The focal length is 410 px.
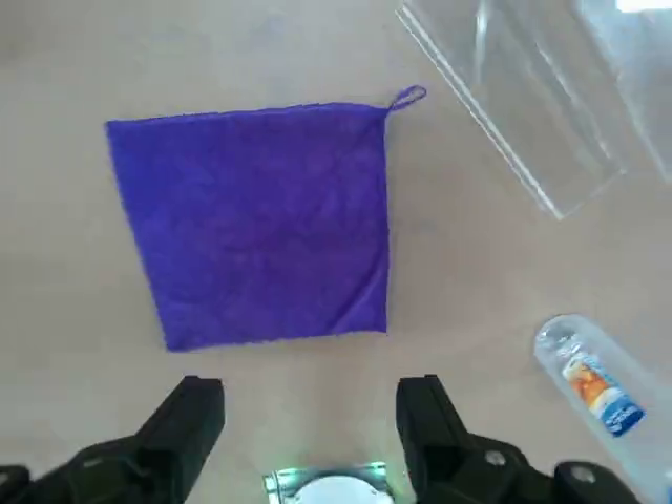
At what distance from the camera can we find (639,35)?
405 mm

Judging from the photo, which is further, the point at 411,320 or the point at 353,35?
the point at 411,320

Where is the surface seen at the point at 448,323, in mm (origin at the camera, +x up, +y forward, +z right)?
(-90, 539, 146)

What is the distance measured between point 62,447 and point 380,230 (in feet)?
1.86

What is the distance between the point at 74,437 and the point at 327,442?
37.1cm

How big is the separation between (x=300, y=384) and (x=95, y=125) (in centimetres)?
40.3

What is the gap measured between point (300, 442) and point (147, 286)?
12.95 inches

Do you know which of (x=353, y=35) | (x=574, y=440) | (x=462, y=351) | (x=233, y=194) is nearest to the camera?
(x=353, y=35)

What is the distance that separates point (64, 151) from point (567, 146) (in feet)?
1.78

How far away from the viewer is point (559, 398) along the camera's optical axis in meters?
0.61

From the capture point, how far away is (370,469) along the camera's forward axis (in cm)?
65.3

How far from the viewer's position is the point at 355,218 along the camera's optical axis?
470mm

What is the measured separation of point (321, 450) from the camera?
62.8 cm

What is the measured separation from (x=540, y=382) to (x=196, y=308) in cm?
49.6

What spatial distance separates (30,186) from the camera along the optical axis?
43.6 centimetres

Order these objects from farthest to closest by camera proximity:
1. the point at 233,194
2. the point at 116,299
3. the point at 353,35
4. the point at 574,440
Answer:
the point at 574,440
the point at 116,299
the point at 233,194
the point at 353,35

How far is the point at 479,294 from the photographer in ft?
1.72

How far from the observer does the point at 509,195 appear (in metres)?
0.47

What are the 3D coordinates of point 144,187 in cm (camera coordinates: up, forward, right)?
(7.5, 44.1, -21.3)

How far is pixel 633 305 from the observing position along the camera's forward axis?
1.779ft

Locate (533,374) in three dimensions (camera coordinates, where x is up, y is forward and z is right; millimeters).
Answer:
(-171, 585, 282)

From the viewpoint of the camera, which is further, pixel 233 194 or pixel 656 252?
pixel 656 252
